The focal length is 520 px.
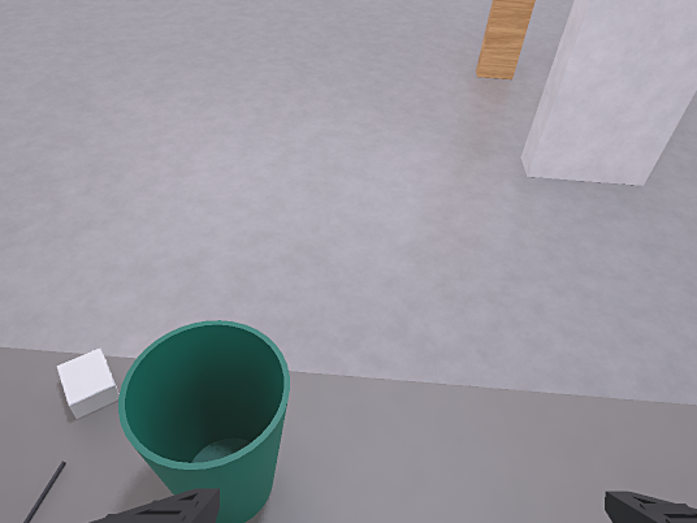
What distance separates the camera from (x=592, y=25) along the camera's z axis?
160.3 centimetres

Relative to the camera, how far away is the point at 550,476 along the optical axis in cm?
35.0

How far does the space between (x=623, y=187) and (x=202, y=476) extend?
212.3cm

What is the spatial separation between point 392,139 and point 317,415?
1893mm

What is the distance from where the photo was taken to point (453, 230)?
1.765m

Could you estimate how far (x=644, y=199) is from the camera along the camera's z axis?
195.7 centimetres

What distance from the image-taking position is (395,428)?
36.6 cm

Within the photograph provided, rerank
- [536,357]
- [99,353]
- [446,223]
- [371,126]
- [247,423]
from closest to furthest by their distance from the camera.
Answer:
1. [247,423]
2. [99,353]
3. [536,357]
4. [446,223]
5. [371,126]

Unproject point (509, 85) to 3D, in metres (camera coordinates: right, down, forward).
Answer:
(0.796, -0.875, 2.570)

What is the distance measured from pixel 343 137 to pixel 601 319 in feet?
3.886

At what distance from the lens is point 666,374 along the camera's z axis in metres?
1.408

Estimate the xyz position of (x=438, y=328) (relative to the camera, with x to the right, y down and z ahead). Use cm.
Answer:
(25.2, 18.6, 146.7)

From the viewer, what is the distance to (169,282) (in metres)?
1.523

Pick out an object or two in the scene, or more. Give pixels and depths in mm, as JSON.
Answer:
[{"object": "block", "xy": [87, 383], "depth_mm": 355}, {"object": "cup", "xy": [210, 413], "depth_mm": 328}]

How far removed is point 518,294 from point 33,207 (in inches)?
62.65

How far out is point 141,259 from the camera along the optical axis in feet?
5.191

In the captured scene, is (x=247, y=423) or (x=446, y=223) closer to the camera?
(x=247, y=423)
